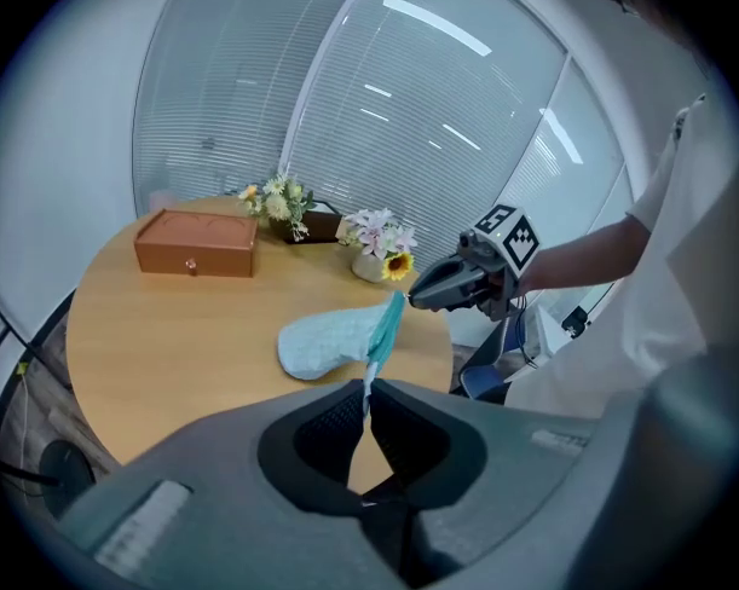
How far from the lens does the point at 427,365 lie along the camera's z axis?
38.1 centimetres

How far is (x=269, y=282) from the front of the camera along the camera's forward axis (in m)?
0.37

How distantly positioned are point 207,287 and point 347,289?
12.44 inches

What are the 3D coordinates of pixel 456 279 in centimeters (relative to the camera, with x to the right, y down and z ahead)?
(11.5, -2.0, 22.6)

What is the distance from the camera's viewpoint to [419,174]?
2.613 feet

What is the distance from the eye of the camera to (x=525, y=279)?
0.23 meters

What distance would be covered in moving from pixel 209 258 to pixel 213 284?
2.10 inches

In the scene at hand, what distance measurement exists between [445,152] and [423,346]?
910mm

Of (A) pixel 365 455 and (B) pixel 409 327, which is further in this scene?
(B) pixel 409 327

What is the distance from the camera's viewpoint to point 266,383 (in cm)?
22.9

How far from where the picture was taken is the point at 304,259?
0.49 metres

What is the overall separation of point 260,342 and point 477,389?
1.00m

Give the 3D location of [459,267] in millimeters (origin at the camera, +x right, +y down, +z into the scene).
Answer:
(134, -41, 256)

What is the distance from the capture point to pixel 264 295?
341mm

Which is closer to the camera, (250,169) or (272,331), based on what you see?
(272,331)

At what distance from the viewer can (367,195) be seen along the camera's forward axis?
0.86 metres

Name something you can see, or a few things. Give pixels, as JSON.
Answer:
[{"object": "zipper tape", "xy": [369, 374]}]

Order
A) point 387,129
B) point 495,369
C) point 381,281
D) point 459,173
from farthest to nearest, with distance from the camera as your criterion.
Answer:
point 495,369 > point 459,173 > point 387,129 > point 381,281
